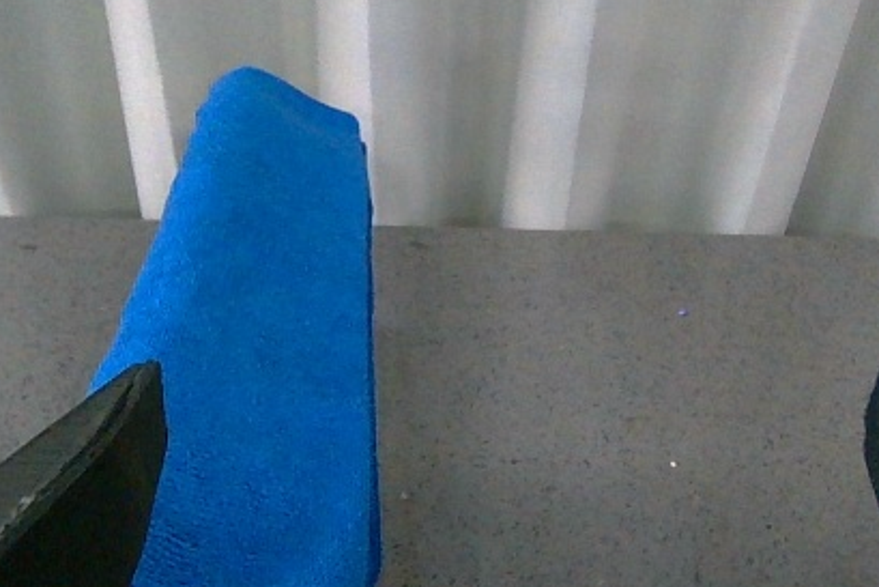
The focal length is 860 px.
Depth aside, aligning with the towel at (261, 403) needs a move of 2.6 inches to the left and 5.2 inches down.
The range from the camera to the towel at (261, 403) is 11.6 inches.
